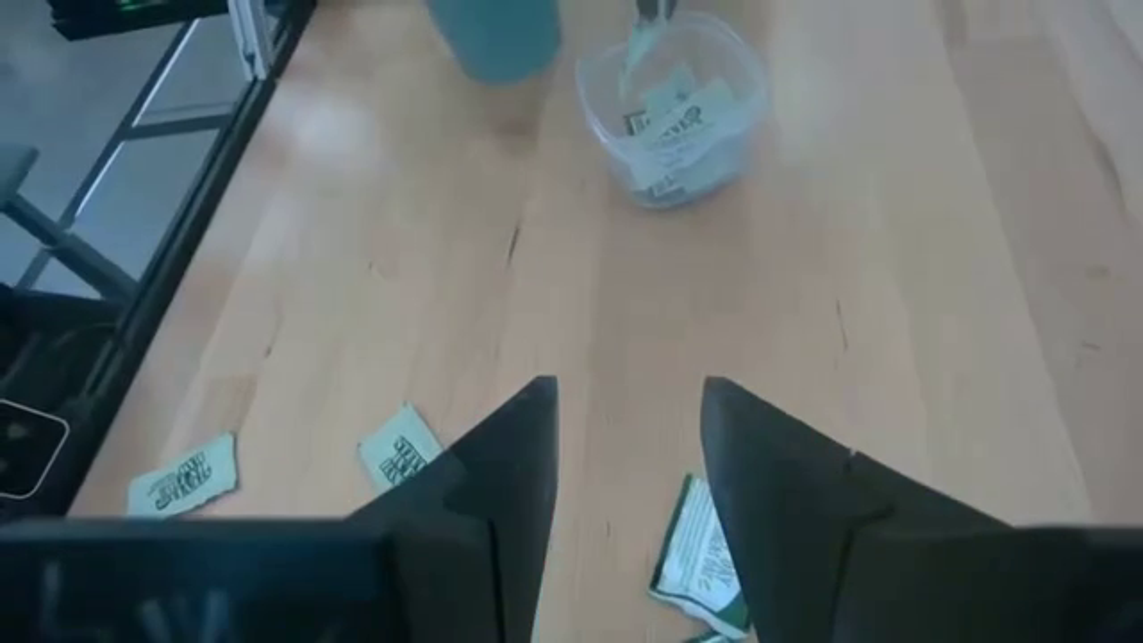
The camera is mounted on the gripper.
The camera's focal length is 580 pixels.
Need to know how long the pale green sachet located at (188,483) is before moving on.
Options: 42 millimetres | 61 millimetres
61 millimetres
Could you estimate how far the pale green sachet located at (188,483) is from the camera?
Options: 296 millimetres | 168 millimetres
296 millimetres
